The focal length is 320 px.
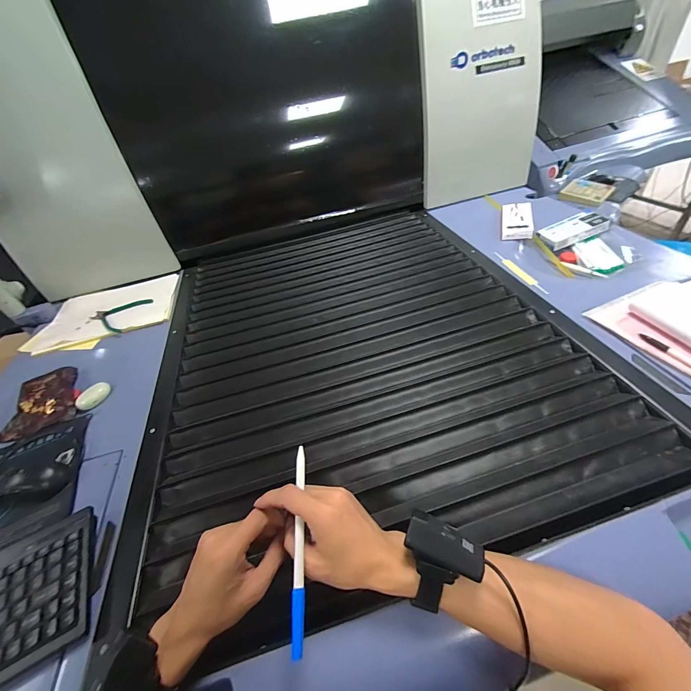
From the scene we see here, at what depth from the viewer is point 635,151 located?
1.571 meters

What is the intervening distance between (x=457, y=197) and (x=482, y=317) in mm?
567

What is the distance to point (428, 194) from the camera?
3.301 ft

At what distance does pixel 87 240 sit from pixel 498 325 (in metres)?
1.257

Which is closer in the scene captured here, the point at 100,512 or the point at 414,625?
the point at 414,625

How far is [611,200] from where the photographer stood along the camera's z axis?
4.141 ft

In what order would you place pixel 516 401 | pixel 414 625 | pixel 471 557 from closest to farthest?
pixel 471 557
pixel 414 625
pixel 516 401

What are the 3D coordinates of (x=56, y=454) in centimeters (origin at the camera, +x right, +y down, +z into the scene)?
(-46.8, 17.7, 51.6)

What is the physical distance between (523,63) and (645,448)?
102.0 centimetres

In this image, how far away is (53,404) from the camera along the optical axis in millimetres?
627

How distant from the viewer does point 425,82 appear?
857 mm

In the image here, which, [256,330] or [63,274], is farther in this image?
[63,274]

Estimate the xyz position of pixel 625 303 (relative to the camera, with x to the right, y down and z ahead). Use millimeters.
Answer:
(517, -78, 588)

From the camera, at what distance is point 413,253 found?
2.910 feet

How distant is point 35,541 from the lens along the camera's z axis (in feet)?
1.354

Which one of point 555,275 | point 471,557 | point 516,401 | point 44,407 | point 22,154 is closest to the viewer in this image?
point 471,557

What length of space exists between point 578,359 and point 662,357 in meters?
0.114

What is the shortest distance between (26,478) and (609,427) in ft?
2.811

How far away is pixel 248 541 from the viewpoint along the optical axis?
1.015 feet

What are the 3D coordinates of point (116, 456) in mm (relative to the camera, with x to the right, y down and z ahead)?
(-367, 177, 511)

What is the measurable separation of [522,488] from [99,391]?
772mm

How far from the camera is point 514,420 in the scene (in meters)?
0.480

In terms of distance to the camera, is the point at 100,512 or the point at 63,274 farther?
the point at 63,274
